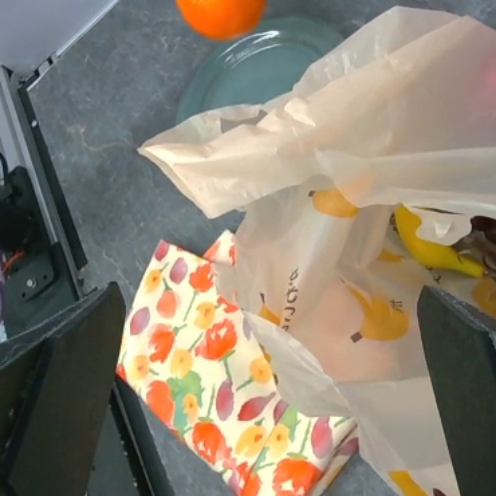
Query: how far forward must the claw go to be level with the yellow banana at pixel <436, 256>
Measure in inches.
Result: 6.9 inches
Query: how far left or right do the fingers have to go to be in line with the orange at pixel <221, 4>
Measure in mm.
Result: left 42 millimetres
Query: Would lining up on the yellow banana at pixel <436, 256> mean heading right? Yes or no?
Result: yes
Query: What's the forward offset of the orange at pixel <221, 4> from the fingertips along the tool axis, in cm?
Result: 33.8 centimetres
